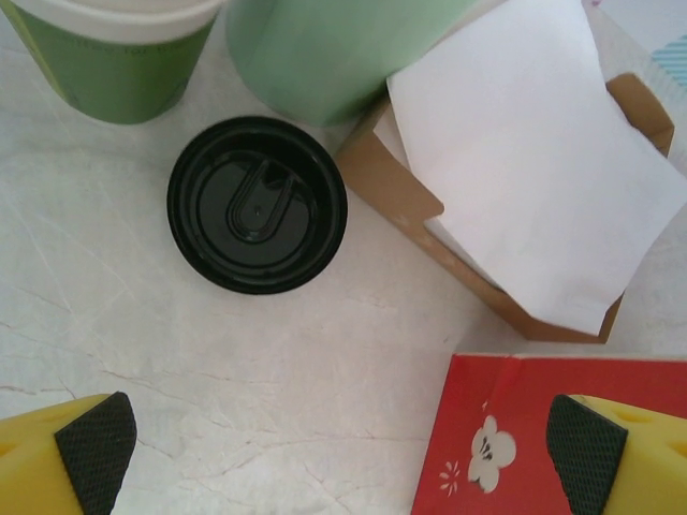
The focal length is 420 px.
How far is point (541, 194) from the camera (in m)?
0.280
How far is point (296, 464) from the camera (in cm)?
23.4
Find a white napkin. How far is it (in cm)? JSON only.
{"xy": [556, 193], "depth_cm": 28.5}
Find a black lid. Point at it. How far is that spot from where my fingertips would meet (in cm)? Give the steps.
Where the fingertips would meet: at (340, 418), depth ≈ 9.3 cm
Black lid: at (259, 208), depth ≈ 22.7 cm
Forward = object depth − fingertip depth = 22.7 − 9.3 = 13.4 cm
Right of the fingertips ≈ -4.3 cm
Down from the fingertips ≈ -6.2 cm
Straight-line distance = √(forward² + right² + down²) = √(13.4² + (-4.3)² + (-6.2)²) = 15.4 cm
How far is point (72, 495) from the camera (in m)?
0.074
